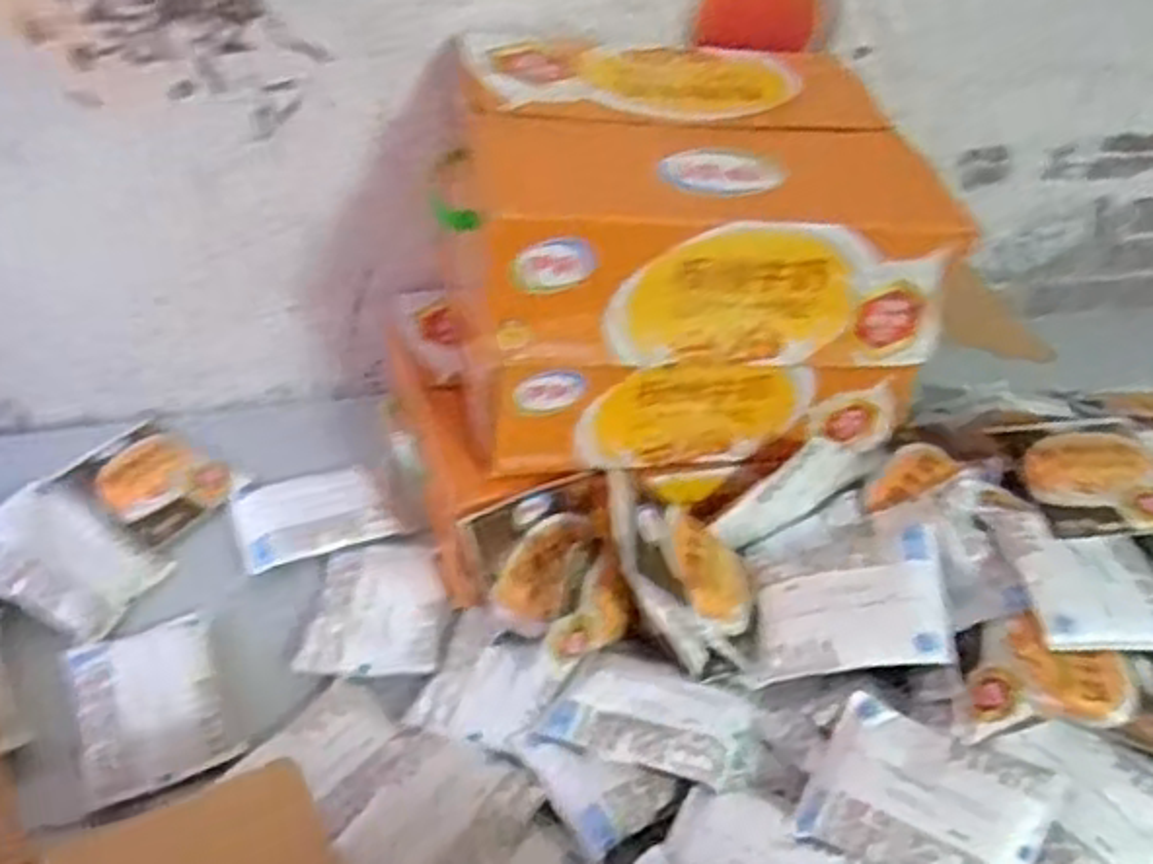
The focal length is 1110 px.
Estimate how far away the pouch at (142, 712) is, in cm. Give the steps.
Edge pixels: (78, 760), (233, 711)
Physical span ≈ 11.0 cm
Span in pixels = √((233 − 78)² + (760 − 711)²) = 163 px
Distance = focal length × physical span ÷ span in pixels = 1110 × 11.0 ÷ 163 = 74.9 cm
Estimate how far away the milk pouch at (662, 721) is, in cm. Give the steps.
Edge pixels: (550, 703), (758, 762)
Physical span ≈ 14.4 cm
Span in pixels = √((758 − 550)² + (762 − 703)²) = 216 px
Distance = focal length × physical span ÷ span in pixels = 1110 × 14.4 ÷ 216 = 74.0 cm
